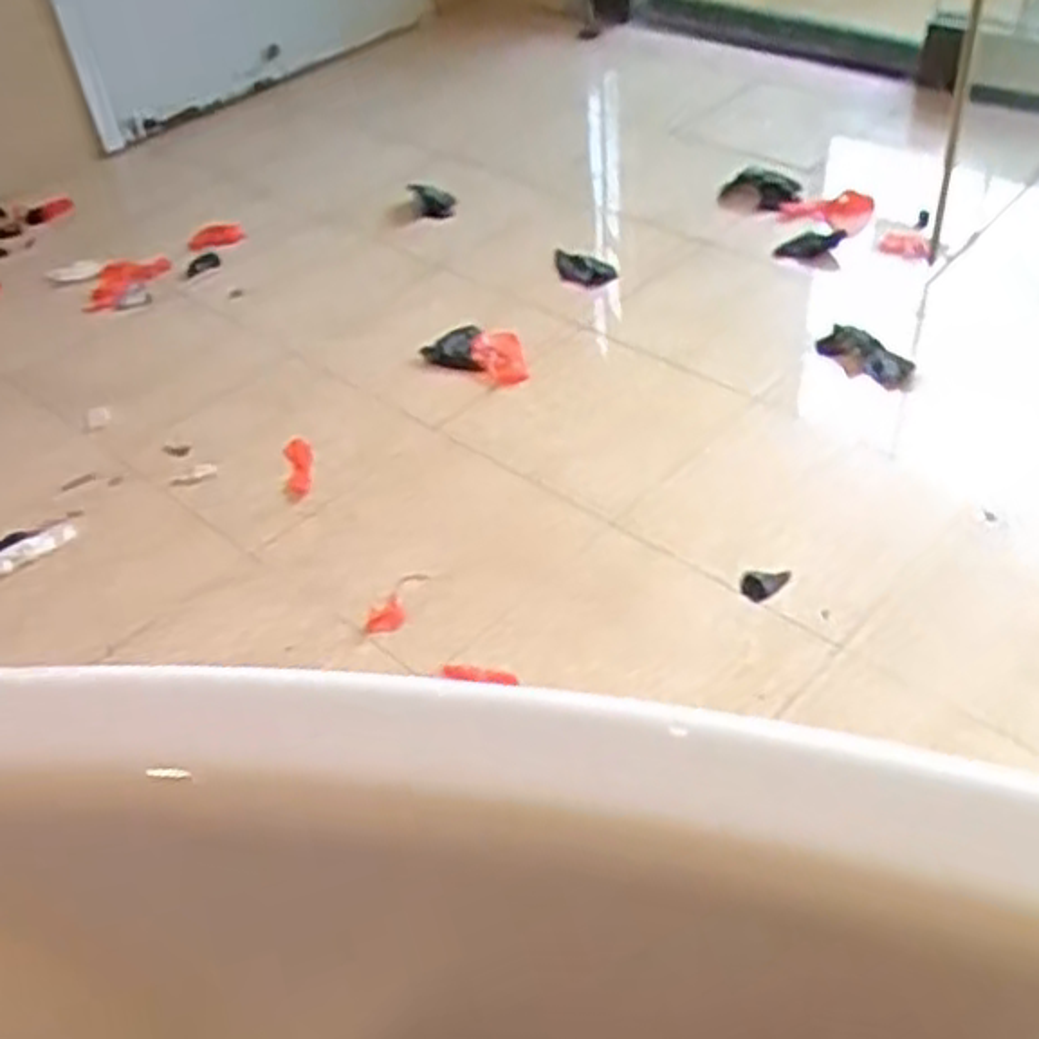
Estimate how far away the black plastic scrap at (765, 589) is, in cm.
115.2
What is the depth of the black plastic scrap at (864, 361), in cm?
145.2
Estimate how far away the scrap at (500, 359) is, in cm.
150.6
